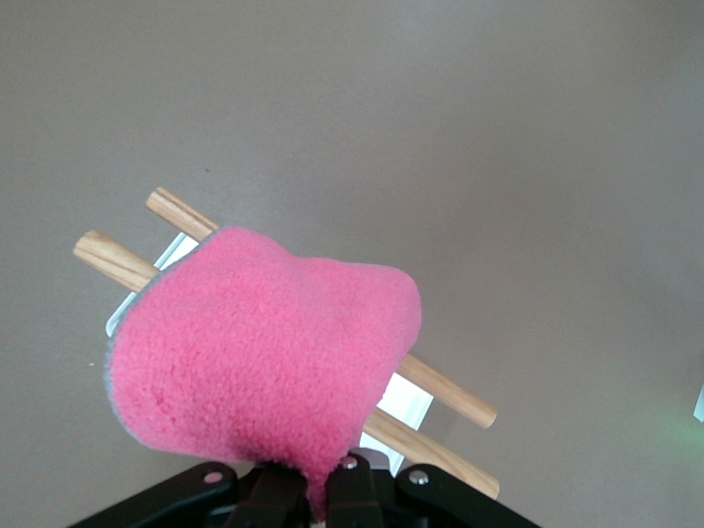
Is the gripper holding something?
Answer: Yes, the gripper is holding something between its jaws.
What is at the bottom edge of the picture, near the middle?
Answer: It is a black gripper with visible screws.
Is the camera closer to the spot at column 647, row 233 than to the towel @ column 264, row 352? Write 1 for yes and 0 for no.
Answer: 0
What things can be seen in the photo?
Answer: A fuzzy pink cloth, a rack with wooden rods and white ends, a black gripper, a grey surface, and a pale piece of something at the right edge.
